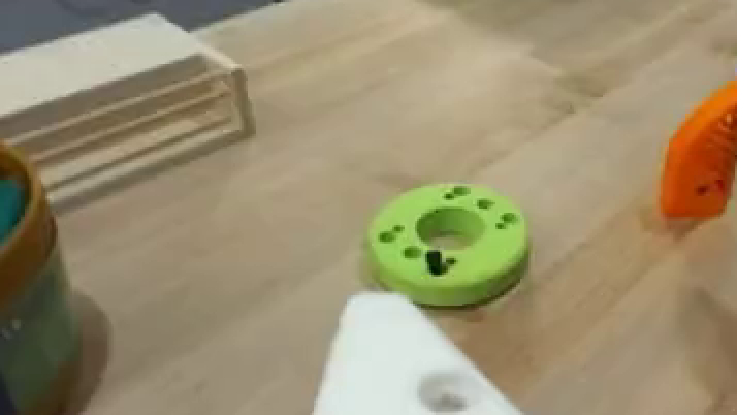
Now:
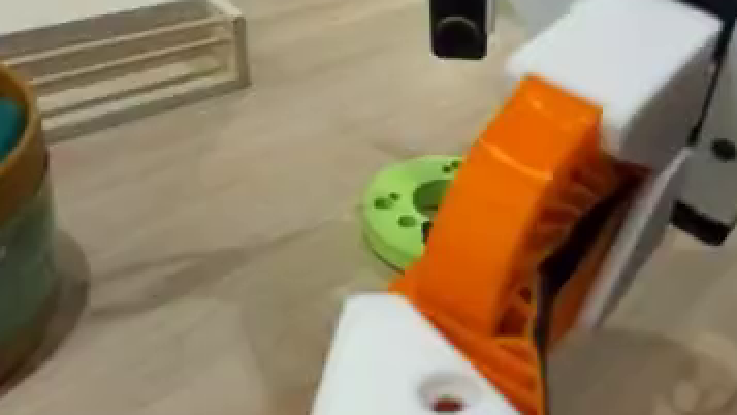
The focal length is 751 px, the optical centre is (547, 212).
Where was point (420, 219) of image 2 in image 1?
[424, 249]
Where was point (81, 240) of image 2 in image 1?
[99, 302]
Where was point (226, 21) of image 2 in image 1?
[224, 75]
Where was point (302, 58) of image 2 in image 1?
[304, 101]
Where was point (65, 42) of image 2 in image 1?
[72, 112]
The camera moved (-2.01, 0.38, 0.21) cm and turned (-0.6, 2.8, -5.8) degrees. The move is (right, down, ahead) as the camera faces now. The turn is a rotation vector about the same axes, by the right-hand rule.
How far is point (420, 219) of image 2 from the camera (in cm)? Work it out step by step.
Same point in image 1: (424, 249)
Lens distortion: small
Corrected for the turn = (424, 249) rotated by (0.6, -2.8, 5.8) degrees = (383, 227)
Shift in x = 383 - 420 = -37 px
Pixels from centre = 383 - 547 = -164 px
Depth = (focal length * move right - pixels from centre * move ahead) / shift = (751 * (-2.01) - (-164) * 0.21) / (-37) = (-1509.51 - (-34.44)) / (-37) = -1475.07 / (-37) = 39.9 cm
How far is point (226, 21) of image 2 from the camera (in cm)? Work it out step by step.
Same point in image 1: (224, 75)
Lens distortion: small
Corrected for the turn = (224, 75) rotated by (0.6, -2.8, 5.8) degrees = (195, 29)
Shift in x = 195 - 226 = -31 px
Pixels from centre = 195 - 547 = -352 px
Depth = (focal length * move right - pixels from centre * move ahead) / shift = (751 * (-2.01) - (-352) * 0.21) / (-31) = (-1509.51 - (-73.92)) / (-31) = -1435.59 / (-31) = 46.3 cm
